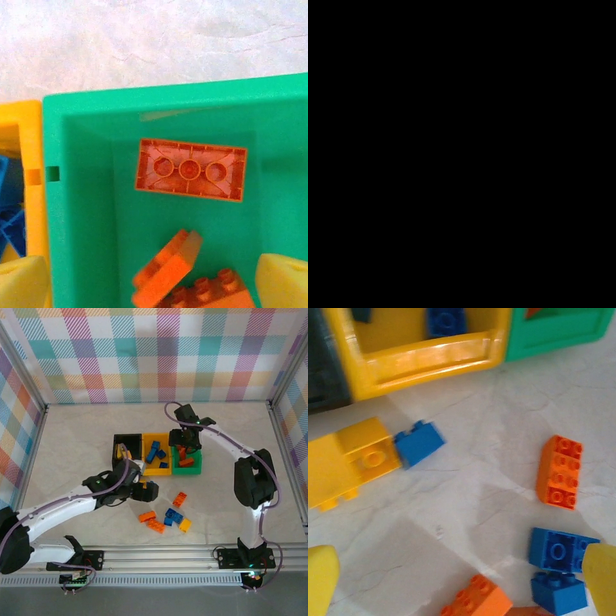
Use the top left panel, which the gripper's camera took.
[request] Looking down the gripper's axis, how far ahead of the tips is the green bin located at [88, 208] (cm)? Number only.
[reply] 5
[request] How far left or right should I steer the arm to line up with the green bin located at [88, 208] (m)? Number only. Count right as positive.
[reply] -0.03
